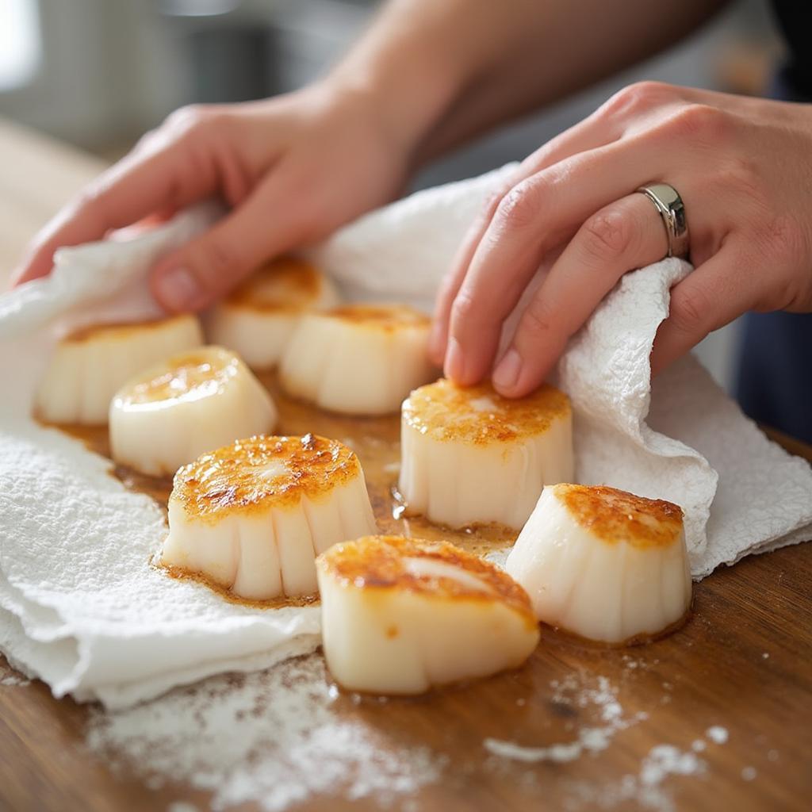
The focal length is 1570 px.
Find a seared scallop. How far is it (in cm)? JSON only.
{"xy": [419, 615], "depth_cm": 32.4}
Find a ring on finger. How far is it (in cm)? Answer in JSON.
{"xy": [670, 216], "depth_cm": 37.5}
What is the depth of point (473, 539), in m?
0.380
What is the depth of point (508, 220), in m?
0.383
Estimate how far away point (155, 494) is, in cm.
40.0
